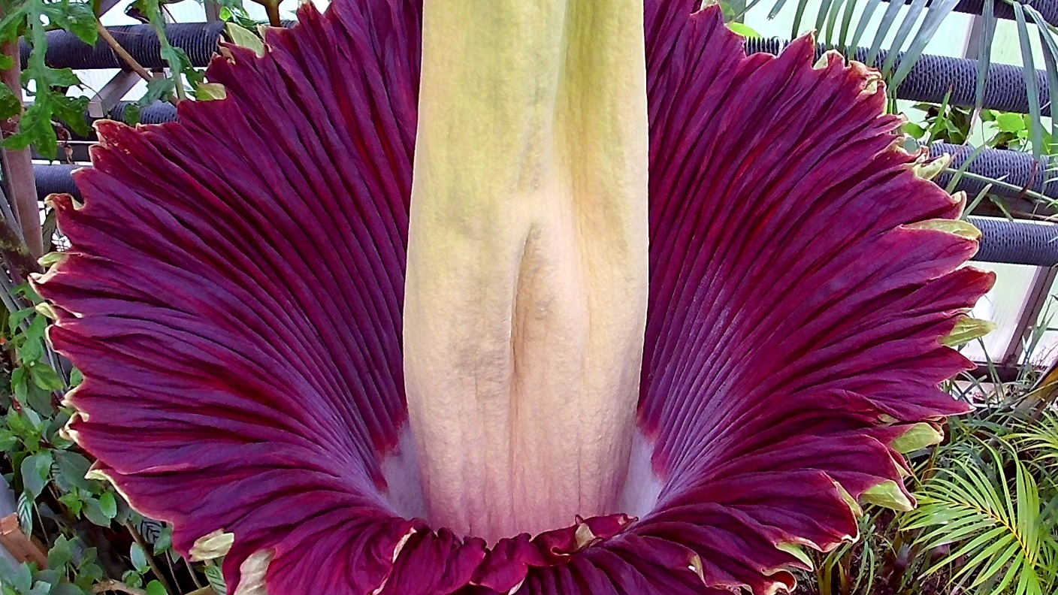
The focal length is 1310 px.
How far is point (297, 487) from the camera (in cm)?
109.4
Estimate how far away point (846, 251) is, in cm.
121.3
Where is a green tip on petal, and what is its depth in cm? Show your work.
Position in the image: (949, 228)
Edges: (909, 224), (980, 232)
Apparent size = sqrt((980 - 909)^2 + (232 - 224)^2) = 71 px
Physical size: about 6.4 cm
Distance from the camera = focal length * physical size / apparent size = 1310 * 6.4 / 71 = 118.1 cm
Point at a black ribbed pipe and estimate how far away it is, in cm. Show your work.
Position in the image: (945, 80)
Edges: (746, 43), (1049, 96)
Apparent size = sqrt((1049 - 746)^2 + (96 - 43)^2) = 308 px
Physical size: about 41.5 cm
Distance from the camera = focal length * physical size / apparent size = 1310 * 41.5 / 308 = 176.5 cm
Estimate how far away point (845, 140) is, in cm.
126.8
